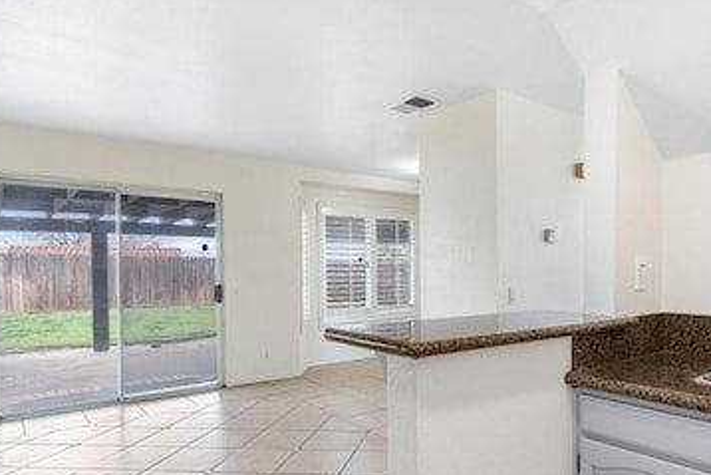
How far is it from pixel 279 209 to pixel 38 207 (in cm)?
204

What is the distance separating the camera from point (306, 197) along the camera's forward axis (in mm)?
6107

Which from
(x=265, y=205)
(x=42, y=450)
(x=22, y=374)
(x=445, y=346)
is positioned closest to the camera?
(x=445, y=346)

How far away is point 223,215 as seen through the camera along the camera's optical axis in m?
5.39

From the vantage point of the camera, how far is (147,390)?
5059mm

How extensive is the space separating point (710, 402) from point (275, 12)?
7.51ft

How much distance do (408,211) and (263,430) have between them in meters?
3.76

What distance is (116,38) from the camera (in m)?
2.77

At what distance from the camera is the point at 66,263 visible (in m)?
4.78

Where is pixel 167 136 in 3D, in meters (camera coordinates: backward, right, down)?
(-4.74, -1.56, -0.85)

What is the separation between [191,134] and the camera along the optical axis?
182 inches

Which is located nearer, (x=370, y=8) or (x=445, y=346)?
(x=445, y=346)

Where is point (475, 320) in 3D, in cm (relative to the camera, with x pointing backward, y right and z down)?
(-156, 41, 28)

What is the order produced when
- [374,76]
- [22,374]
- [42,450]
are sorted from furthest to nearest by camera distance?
[22,374] > [42,450] > [374,76]

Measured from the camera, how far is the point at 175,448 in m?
3.61

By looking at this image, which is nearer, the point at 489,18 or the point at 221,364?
the point at 489,18

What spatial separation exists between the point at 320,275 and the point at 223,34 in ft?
12.6

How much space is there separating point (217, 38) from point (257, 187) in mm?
2926

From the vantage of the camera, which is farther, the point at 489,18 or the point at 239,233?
the point at 239,233

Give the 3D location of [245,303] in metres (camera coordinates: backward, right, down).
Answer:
(-5.42, -1.09, 0.72)

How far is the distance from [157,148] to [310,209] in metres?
1.73

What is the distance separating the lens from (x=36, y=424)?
439cm

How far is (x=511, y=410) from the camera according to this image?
4.33 feet
